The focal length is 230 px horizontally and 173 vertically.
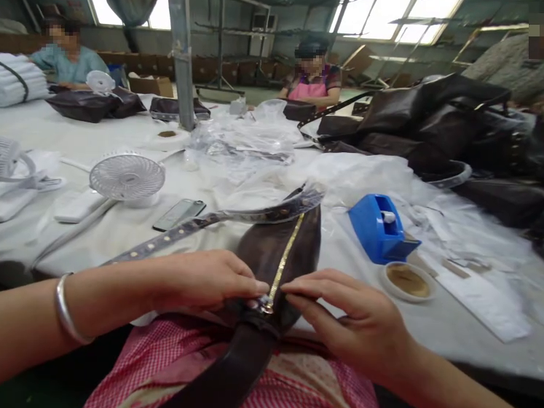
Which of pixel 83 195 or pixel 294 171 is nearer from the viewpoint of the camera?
pixel 83 195

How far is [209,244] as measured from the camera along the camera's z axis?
0.52m

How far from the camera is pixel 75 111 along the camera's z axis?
1015 millimetres

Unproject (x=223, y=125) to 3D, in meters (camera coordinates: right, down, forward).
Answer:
(-0.208, -0.441, 0.927)

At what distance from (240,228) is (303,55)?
5.793 feet

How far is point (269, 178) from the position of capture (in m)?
0.78

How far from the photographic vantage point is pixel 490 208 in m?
0.85

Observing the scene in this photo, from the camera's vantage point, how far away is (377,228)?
1.977 feet

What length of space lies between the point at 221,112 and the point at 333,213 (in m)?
1.23

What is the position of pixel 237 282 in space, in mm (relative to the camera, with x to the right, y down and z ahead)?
(-33, 97, 210)

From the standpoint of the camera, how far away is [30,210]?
0.50m

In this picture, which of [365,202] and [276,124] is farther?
[276,124]

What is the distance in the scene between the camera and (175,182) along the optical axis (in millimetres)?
705

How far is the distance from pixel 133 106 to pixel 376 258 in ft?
4.85

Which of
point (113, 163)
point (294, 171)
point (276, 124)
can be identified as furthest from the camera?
point (276, 124)

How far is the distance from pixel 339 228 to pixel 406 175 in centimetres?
29.7

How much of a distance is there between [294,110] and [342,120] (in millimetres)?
394

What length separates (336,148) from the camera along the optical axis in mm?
998

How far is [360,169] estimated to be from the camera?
625 mm

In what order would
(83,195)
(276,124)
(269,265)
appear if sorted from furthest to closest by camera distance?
(276,124) → (83,195) → (269,265)

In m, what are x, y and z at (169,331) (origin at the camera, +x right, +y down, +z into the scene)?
(-0.197, 0.328, 0.416)

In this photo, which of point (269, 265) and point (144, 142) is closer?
point (269, 265)

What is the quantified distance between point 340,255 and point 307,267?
0.804ft
